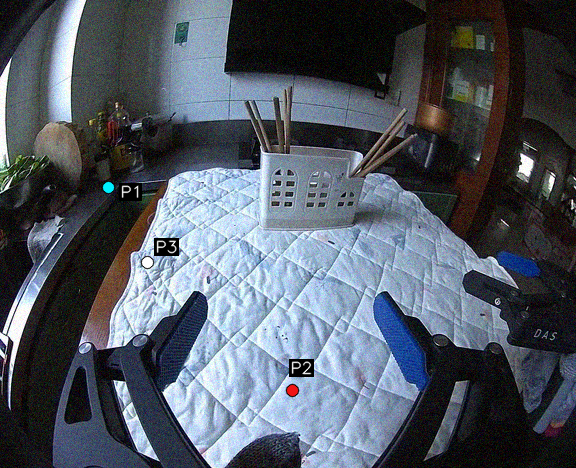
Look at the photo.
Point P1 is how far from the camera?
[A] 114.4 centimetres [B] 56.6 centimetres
B
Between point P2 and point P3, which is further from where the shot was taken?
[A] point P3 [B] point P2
A
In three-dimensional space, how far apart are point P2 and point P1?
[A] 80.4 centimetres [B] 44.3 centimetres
A
